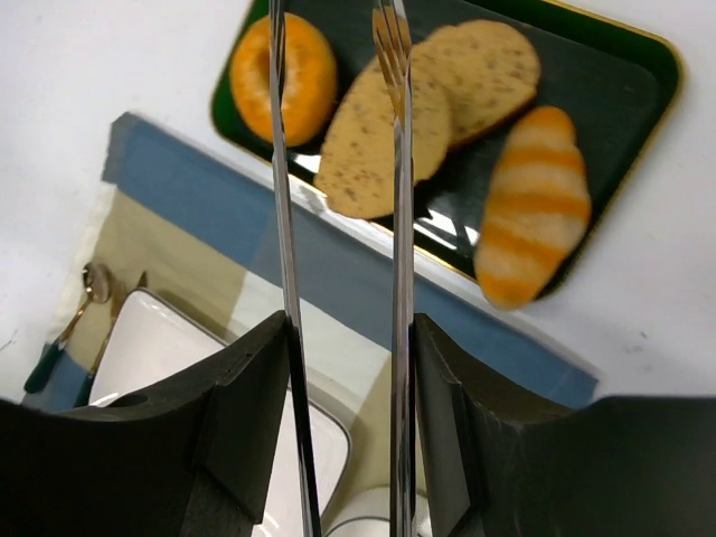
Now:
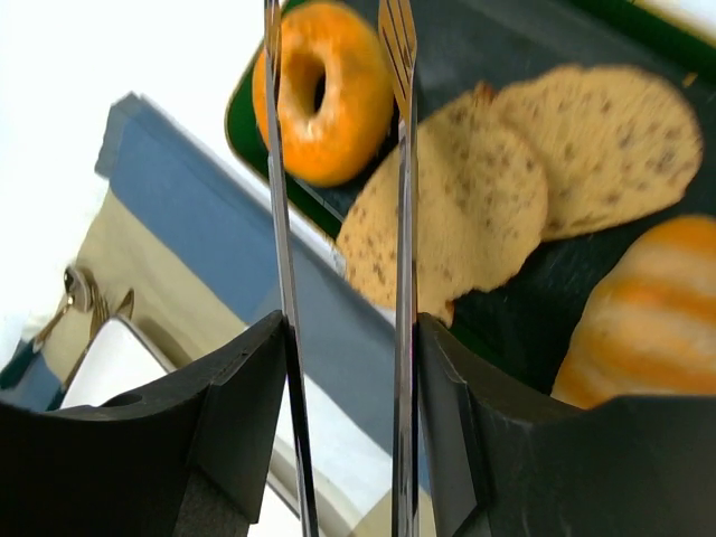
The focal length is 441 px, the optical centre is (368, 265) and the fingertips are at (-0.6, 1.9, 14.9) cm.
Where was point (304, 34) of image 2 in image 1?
[267, 37]
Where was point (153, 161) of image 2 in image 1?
[154, 159]
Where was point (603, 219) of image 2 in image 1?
[490, 118]
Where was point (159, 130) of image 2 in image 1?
[156, 135]
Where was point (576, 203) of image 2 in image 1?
[471, 112]
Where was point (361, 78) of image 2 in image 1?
[312, 62]
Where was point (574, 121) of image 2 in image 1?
[457, 59]
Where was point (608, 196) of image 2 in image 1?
[489, 102]
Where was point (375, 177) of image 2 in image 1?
[333, 126]
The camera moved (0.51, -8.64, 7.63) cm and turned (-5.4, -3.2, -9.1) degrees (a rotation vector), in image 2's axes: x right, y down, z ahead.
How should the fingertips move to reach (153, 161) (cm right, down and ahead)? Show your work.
Match in image 1: (154, 159)
Lens distortion: small
Corrected for the turn = (154, 159) rotated by (5.4, 3.2, 9.1) degrees = (200, 86)
Shift in y = 86 - 161 = -75 px
Pixels from centre = 86 - 265 = -179 px
Depth = (focal length × move down - pixels from centre × move ahead) / shift = (441 × (-8.64) - (-179) × 7.63) / (-75) = (-3810.24 - (-1365.77)) / (-75) = -2444.47 / (-75) = 32.6 cm
Right of the camera ≈ -16.0 cm
Down from the camera ≈ -7.7 cm
Offset = (right, down, depth) - fingertips = (-16.0, -7.7, 32.6) - (-0.6, 1.9, 14.9) = (-15.4, -9.6, 17.7) cm
Between the fingers? no
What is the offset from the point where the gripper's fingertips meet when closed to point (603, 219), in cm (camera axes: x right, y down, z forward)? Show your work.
Match in image 1: (490, 118)
Lens distortion: small
Corrected for the turn = (490, 118) rotated by (5.4, 3.2, 9.1) degrees = (548, 92)
Shift in y = 92 - 219 = -127 px
Pixels from centre = 92 - 265 = -173 px
Depth = (focal length × move down - pixels from centre × move ahead) / shift = (441 × (-8.64) - (-173) × 7.63) / (-127) = (-3810.24 - (-1319.99)) / (-127) = -2490.25 / (-127) = 19.6 cm
Right of the camera ≈ 10.6 cm
Down from the camera ≈ -2.0 cm
Offset = (right, down, depth) - fingertips = (10.6, -2.0, 19.6) - (-0.6, 1.9, 14.9) = (11.2, -3.9, 4.7) cm
Between the fingers? no
